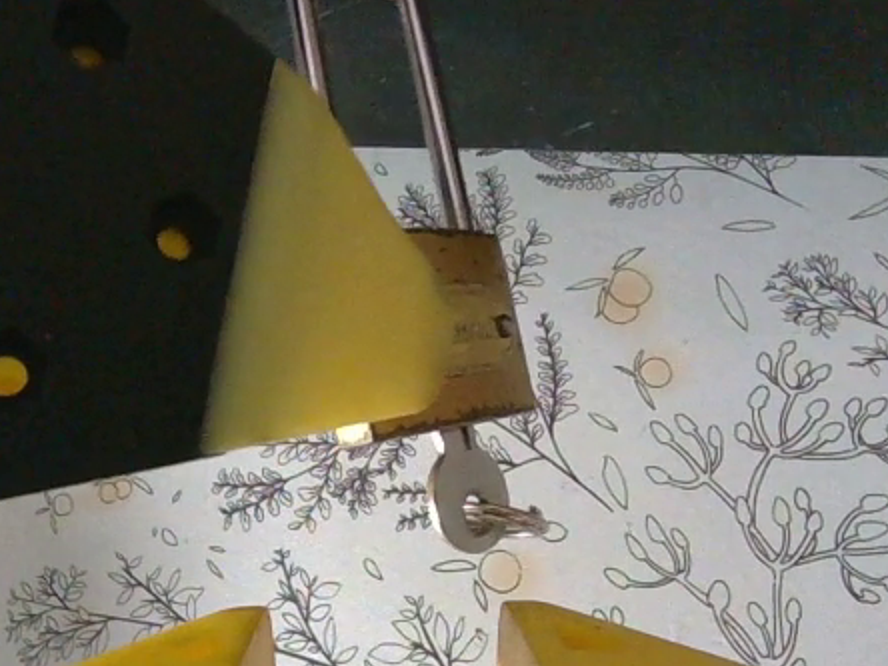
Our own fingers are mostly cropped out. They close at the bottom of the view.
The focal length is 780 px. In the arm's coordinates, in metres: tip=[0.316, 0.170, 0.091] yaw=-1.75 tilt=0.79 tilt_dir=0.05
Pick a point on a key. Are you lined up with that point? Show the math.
Key: pixel (461, 491)
Where the gripper would land if lowered straight down: (463, 629)
Error right in the image ≈ 0.009 m
Error up in the image ≈ 0.019 m
Image right, in the arm's axes = (cos(yaw), sin(yaw)) = (cos(-1.75), sin(-1.75)) = (-0.178, -0.984)
Image up, in the arm's axes = (-sin(yaw), cos(yaw)) = (0.984, -0.178)
Move = error right × image right + error up × image up = 0.009 × (-0.178, -0.984) + 0.019 × (0.984, -0.178) = (0.017, -0.012) m
Goal = tip + move = (0.316, 0.170) + (0.017, -0.012) = (0.333, 0.158) m
Length of the move = √(0.017² + (-0.012)²) = 0.021 m
Lined up (within 0.02 m)? 0.021 ≥ 0.02, so no
